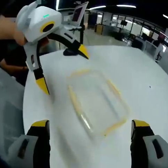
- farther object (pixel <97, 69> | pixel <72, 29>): Pixel <72, 29>
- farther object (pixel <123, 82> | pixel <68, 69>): Pixel <68, 69>
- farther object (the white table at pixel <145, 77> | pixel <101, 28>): Pixel <101, 28>
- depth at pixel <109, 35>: 3807 mm
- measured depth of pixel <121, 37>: 3632 mm
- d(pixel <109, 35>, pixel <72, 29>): 4646 mm
